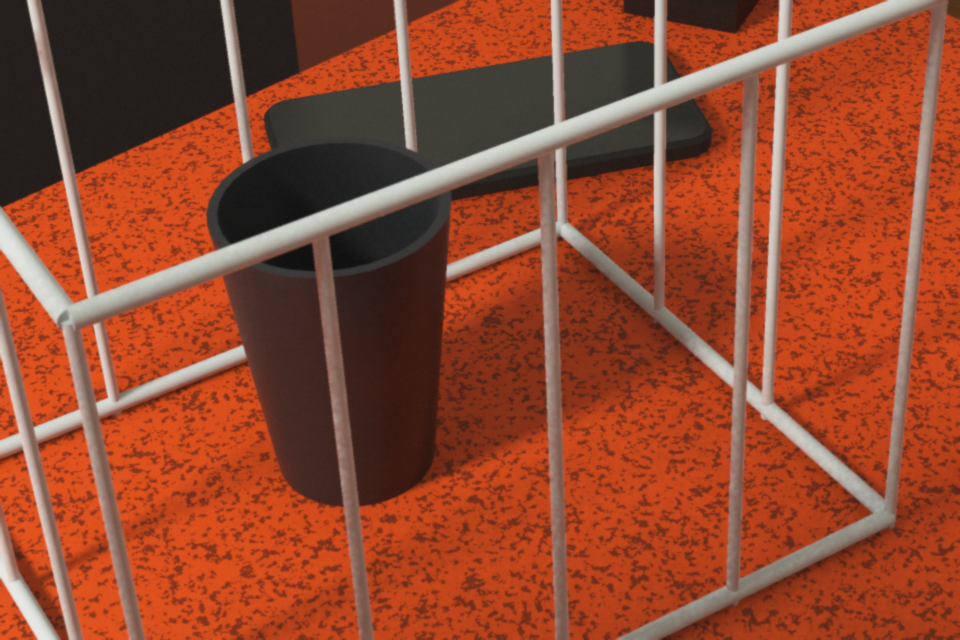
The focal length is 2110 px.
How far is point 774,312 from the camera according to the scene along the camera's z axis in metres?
0.617

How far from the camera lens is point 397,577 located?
23.51 inches

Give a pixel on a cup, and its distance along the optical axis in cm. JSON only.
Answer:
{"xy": [369, 313], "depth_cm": 56.9}

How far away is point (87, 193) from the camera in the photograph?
75.8 centimetres

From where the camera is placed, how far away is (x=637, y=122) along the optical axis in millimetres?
763

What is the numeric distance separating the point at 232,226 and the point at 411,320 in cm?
6.0

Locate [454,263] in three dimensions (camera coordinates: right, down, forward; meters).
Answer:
(-0.009, -0.019, 0.704)

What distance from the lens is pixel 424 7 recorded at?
2.322 metres

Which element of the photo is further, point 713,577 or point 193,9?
point 193,9

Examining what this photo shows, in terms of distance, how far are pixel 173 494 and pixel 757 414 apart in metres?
0.179

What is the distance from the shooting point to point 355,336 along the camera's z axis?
0.573 metres

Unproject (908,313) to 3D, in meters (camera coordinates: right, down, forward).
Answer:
(0.113, -0.002, 0.555)

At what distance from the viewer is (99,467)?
0.436 metres

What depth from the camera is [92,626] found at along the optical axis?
588mm

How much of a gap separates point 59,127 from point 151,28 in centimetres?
62.5

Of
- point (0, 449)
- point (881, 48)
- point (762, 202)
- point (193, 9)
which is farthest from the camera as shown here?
point (193, 9)

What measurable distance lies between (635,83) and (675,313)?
0.425ft

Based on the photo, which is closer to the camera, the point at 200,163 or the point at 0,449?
the point at 0,449
